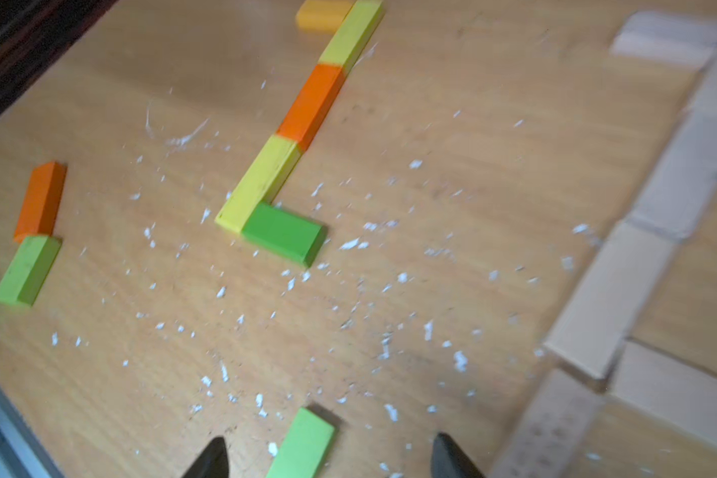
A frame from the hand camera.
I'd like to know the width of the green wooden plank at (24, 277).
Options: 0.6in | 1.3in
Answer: 1.3in
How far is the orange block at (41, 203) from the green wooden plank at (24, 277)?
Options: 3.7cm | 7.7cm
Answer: 7.7cm
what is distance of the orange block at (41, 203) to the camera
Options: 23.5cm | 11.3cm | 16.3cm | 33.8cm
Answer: 33.8cm
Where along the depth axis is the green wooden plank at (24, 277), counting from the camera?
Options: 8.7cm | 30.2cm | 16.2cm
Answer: 30.2cm
